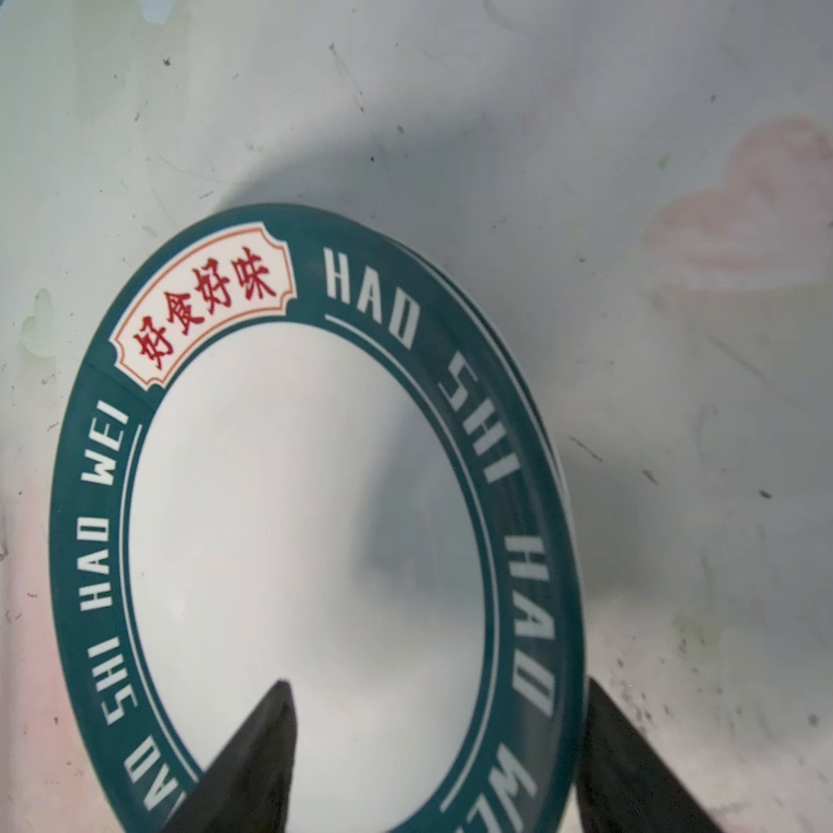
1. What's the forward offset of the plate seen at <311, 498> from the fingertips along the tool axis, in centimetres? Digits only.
5.9
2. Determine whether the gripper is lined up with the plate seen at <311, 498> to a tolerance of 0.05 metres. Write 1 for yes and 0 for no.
1
